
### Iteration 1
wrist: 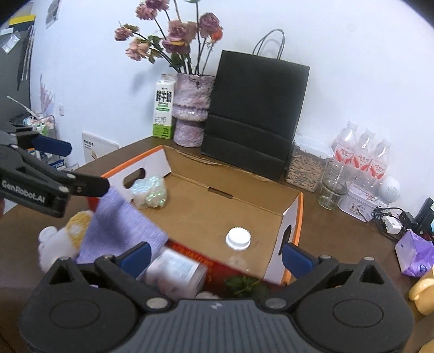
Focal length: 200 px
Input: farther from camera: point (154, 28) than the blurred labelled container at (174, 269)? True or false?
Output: true
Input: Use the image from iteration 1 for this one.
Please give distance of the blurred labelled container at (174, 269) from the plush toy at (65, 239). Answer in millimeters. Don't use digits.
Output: one hundred sixty-eight millimetres

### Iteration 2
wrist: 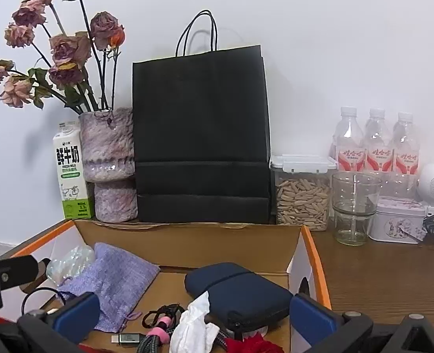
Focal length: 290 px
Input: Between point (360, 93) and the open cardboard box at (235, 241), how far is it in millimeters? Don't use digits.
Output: four hundred seventeen millimetres
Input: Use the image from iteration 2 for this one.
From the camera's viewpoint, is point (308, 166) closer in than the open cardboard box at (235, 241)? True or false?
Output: false
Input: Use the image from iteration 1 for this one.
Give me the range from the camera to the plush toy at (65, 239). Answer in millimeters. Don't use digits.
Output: two hundred twenty millimetres
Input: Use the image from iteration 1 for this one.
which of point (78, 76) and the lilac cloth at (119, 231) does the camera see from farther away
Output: point (78, 76)
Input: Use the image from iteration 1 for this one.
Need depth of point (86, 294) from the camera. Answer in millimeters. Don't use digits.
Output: fifty-one millimetres
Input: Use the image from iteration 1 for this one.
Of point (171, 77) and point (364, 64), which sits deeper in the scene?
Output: point (171, 77)
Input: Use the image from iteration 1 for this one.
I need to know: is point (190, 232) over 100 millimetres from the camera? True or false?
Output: true
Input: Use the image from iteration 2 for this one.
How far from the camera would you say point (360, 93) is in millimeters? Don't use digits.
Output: five hundred thirty-nine millimetres
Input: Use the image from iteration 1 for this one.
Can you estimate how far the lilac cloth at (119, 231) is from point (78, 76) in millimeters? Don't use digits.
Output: one thousand three hundred twenty-two millimetres
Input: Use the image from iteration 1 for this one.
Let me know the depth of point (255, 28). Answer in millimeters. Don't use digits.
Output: four hundred sixty-four millimetres
